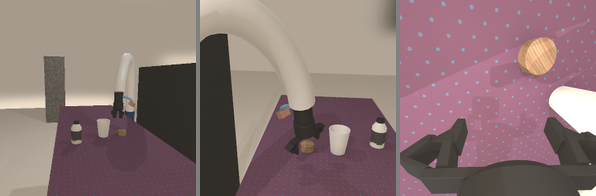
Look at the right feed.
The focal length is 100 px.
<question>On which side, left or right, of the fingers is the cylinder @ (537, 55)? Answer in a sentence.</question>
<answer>The lateral correction needed for the cylinder @ (537, 55) is to the right.</answer>
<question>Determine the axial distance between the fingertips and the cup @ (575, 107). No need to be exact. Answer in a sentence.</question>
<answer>In the gripper's forward direction, the gap from the tips to the cup @ (575, 107) measures 0.04 metres.</answer>
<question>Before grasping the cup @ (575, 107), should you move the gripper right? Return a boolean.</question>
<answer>true</answer>
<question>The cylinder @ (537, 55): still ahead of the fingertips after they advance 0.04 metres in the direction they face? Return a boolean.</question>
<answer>true</answer>
